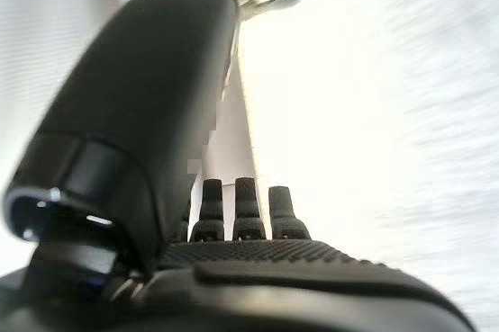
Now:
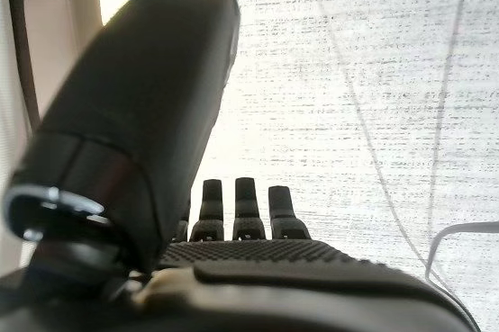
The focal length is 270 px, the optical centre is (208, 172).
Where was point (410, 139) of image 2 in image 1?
out of view
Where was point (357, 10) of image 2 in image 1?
out of view
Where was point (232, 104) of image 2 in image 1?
[383, 88]
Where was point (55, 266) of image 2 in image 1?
on the gripper
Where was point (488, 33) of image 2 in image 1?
out of view
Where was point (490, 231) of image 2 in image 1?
out of view
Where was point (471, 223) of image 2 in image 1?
out of view
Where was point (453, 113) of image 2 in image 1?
out of view
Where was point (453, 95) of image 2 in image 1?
out of view
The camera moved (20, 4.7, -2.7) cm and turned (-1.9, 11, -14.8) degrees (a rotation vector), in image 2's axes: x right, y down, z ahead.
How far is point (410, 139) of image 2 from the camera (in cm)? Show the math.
In image 1: out of view, so can't triangulate
Depth ≈ 52.6 cm
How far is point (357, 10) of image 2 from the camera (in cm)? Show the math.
In image 1: out of view, so can't triangulate
Depth ≈ 47.3 cm
